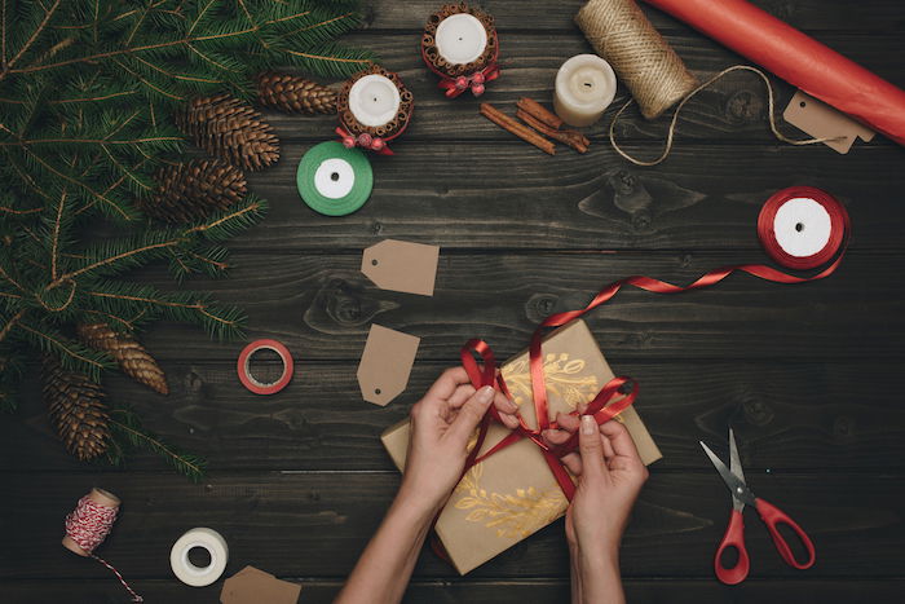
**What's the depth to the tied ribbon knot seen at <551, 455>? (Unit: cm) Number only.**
81.9

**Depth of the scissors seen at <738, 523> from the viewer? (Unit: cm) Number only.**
86.6

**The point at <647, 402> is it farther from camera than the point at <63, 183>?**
yep

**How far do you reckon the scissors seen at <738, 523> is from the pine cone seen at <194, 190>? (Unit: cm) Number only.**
68.1

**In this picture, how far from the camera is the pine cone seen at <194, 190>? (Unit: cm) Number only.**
81.6

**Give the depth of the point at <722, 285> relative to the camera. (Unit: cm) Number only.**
88.4

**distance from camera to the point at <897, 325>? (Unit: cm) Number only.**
88.9

